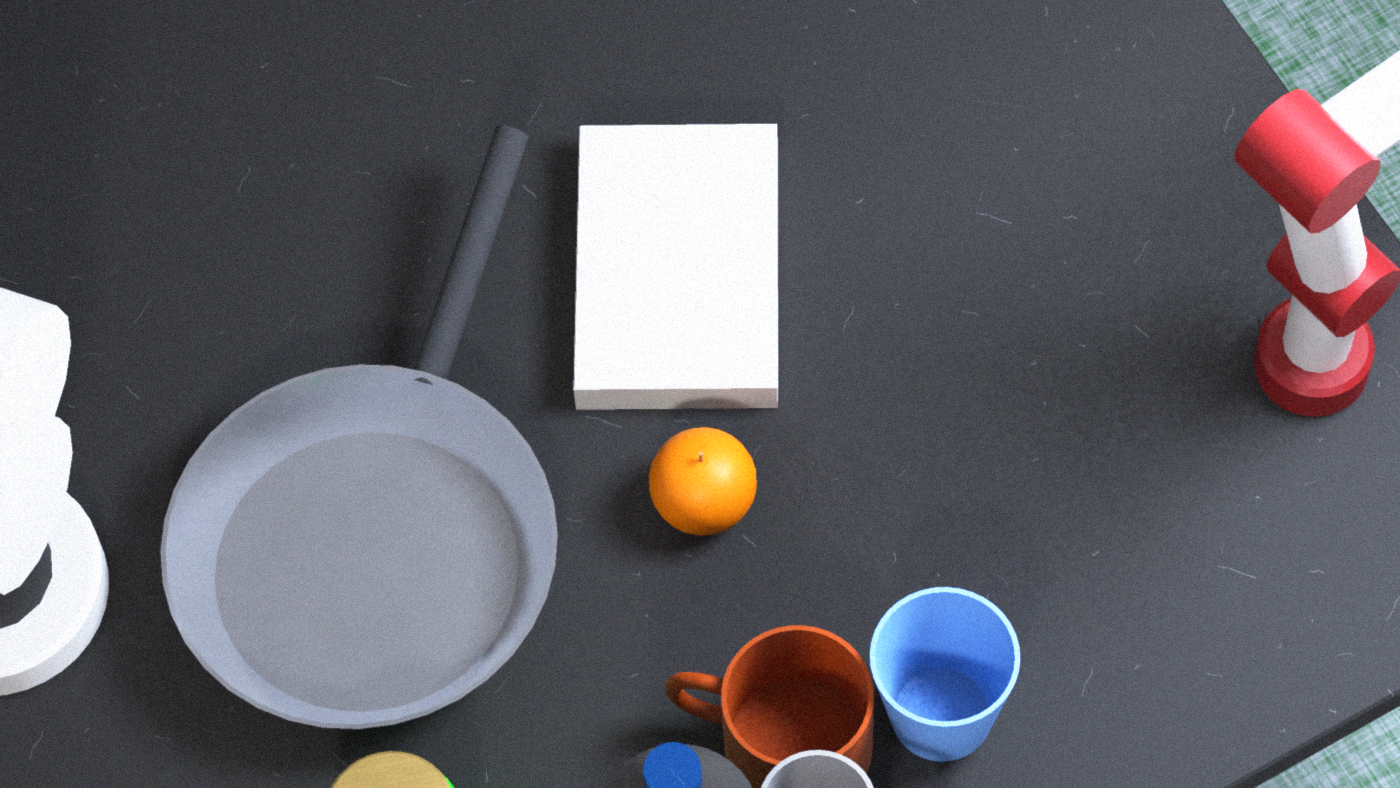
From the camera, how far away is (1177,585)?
247.0 centimetres

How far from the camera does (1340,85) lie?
334.5 cm

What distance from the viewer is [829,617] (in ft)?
8.096

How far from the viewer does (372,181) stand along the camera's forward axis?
102.73 inches

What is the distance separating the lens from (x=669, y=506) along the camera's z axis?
2455mm

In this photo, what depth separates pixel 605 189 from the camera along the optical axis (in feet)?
8.421

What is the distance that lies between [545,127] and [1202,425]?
1.528 ft

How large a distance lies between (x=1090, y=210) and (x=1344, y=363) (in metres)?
0.199

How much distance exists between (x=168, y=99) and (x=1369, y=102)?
2.687 feet

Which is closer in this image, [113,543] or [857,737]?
[857,737]

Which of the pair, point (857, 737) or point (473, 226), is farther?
point (473, 226)

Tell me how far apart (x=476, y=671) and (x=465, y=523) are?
107mm

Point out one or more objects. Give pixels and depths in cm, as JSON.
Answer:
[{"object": "pan", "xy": [367, 525], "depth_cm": 249.9}, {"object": "cup", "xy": [944, 670], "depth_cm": 244.6}]

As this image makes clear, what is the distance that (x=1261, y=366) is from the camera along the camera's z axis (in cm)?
250.4

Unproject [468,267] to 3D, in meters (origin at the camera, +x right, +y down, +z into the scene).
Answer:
(-0.143, -0.078, 2.515)

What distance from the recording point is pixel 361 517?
8.208 ft

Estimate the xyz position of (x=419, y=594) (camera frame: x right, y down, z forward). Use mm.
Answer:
(-171, 122, 2478)
